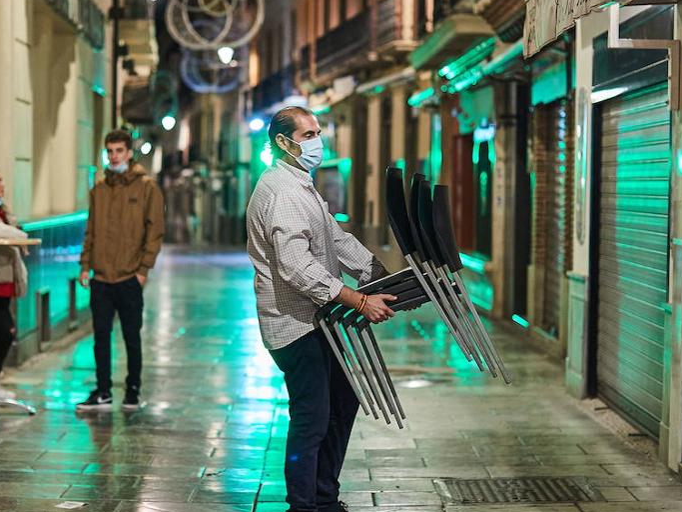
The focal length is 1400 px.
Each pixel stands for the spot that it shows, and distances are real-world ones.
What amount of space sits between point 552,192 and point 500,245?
261 centimetres

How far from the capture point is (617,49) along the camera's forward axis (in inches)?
382

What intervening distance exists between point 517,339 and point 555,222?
1505 millimetres

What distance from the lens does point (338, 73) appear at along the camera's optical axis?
30152mm

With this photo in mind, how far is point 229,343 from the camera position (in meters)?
14.7

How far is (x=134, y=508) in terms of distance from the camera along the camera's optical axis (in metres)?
7.02

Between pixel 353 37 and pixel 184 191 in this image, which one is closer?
pixel 353 37

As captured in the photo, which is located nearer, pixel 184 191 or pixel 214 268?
pixel 214 268

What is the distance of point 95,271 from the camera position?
1013 cm

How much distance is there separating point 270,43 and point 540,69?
96.9 feet

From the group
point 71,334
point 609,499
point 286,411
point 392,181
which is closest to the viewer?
point 392,181

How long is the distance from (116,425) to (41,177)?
7.44m

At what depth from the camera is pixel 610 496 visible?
24.5ft

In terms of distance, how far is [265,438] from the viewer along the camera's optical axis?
9.14m

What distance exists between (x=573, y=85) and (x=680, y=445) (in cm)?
615

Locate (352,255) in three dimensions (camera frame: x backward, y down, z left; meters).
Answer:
(-6.53, 0.00, -0.06)

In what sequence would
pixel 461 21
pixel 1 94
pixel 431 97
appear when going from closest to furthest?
pixel 1 94 → pixel 461 21 → pixel 431 97

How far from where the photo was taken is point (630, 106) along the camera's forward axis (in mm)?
9795

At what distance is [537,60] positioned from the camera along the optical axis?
1565cm

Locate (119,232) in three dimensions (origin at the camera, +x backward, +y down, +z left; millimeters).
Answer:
(-10027, -169, 1596)

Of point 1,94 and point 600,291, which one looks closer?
point 600,291

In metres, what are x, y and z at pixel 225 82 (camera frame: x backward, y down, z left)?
(-52.80, -6.55, 4.38)

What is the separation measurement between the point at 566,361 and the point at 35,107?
744cm
